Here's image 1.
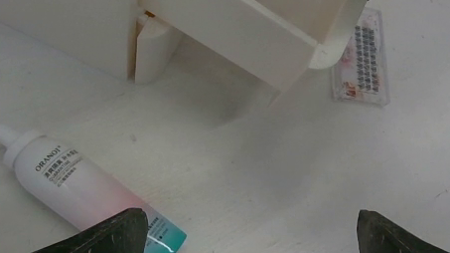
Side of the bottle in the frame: left.
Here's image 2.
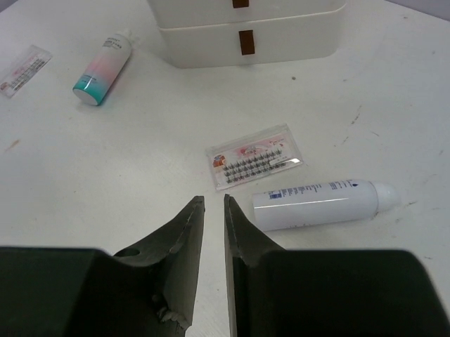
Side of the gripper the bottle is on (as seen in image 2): right
